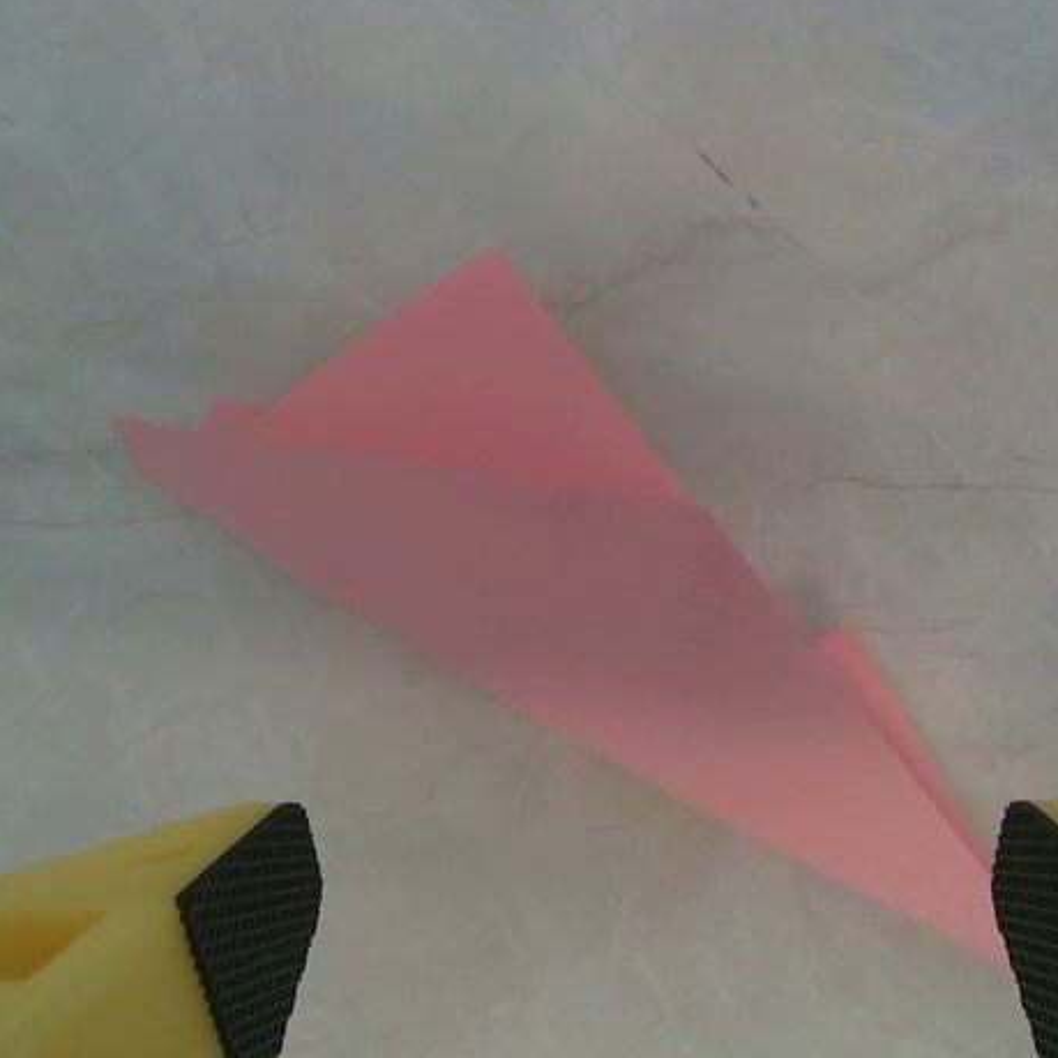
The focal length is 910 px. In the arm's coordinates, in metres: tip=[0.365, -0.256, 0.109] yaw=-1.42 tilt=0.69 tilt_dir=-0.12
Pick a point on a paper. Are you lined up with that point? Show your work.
Paper: at (452, 480)
Going straight down, the gripper lands at: (554, 776)
Error right in the image ≈ -0.022 m
Error up in the image ≈ 0.058 m
Image right, in the arm's axes = (cos(yaw), sin(yaw)) = (cos(-1.42), sin(-1.42)) = (0.150, -0.989)
Image up, in the arm's axes = (-sin(yaw), cos(yaw)) = (0.989, 0.150)
Move = error right × image right + error up × image up = -0.022 × (0.150, -0.989) + 0.058 × (0.989, 0.150) = (0.054, 0.030) m
New position = tip + move = (0.365, -0.256) + (0.054, 0.030) = (0.419, -0.226) m
Length of the move = √(0.054² + 0.030²) = 0.062 m
Lined up (within 0.02 m)? 0.062 ≥ 0.02, so no
